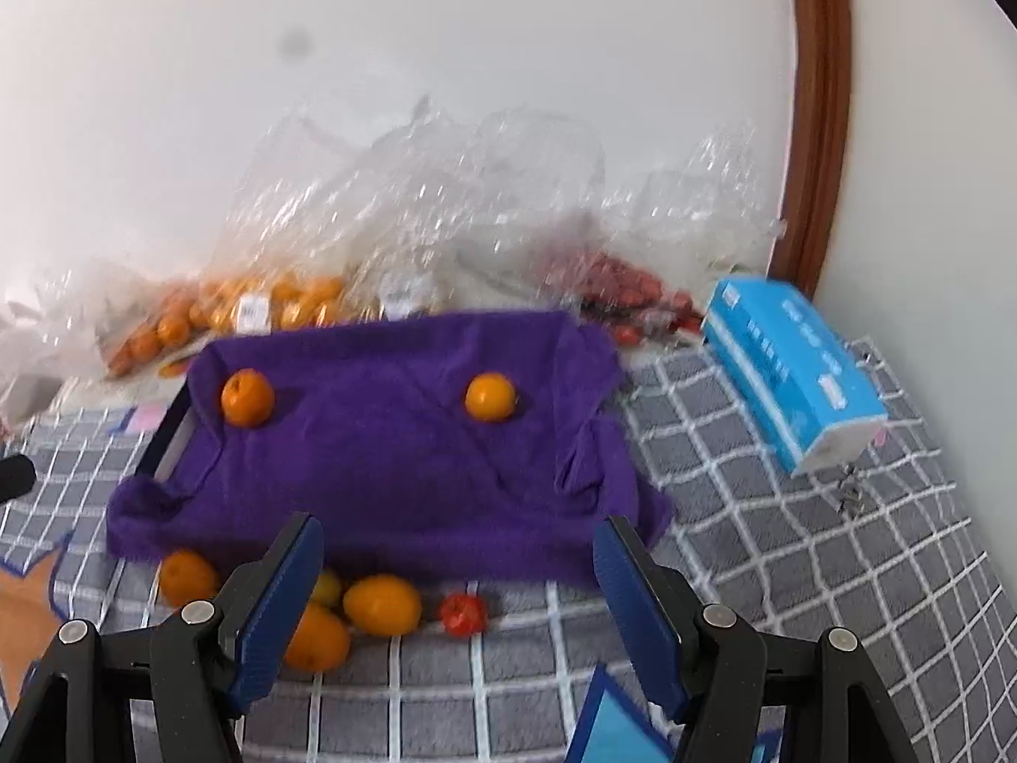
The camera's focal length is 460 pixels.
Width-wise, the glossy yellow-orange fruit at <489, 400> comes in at 3.5 cm.
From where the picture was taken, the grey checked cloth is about 18.7 cm away.
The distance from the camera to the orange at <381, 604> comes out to 21.2 cm.
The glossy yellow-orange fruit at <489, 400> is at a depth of 30.7 cm.
